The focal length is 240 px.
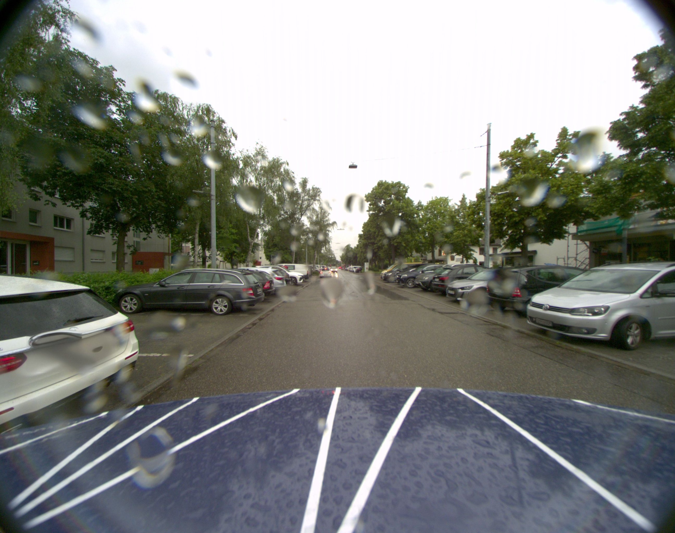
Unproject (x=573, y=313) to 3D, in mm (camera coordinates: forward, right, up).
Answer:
(4807, 4757, -910)

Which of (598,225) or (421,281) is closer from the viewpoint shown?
(421,281)

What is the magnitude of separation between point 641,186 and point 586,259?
15.6 meters

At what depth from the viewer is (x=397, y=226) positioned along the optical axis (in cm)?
3035

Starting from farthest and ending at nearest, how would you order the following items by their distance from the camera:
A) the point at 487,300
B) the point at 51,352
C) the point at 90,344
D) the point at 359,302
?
the point at 359,302
the point at 487,300
the point at 90,344
the point at 51,352

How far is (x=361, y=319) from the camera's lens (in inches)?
297

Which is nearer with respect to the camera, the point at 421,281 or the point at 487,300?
the point at 487,300

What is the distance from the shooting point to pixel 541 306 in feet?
18.1

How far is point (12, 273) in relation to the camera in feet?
46.5

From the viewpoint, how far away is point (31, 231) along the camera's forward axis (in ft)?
58.2

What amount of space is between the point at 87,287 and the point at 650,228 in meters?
27.9

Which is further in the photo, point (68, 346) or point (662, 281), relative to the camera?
point (662, 281)

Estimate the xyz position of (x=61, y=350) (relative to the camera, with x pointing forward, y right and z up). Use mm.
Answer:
(2209, -2583, -758)

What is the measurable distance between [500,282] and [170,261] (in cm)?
4113

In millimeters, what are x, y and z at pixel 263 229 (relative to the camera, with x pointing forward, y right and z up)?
(32117, -10172, 5409)

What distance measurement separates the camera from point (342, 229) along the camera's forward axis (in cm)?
4238

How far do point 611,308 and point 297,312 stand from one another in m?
8.11

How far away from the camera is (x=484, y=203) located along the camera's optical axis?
19.5 metres

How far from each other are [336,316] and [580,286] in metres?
6.51

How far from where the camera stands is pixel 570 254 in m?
24.4

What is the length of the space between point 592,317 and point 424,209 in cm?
2756

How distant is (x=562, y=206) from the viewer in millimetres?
15047

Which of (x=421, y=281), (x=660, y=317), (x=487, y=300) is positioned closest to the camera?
(x=660, y=317)
